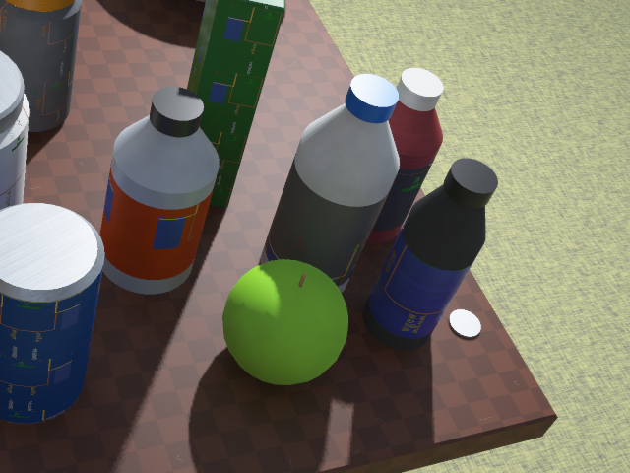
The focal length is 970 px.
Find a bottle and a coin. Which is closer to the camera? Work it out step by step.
Bottle: pixel (338, 182), depth ≈ 59.1 cm
Coin: pixel (465, 323), depth ≈ 69.7 cm
Depths: 59.1 < 69.7
Closer: bottle
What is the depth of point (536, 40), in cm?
250.1
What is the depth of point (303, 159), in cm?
60.2
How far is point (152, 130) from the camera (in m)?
0.569
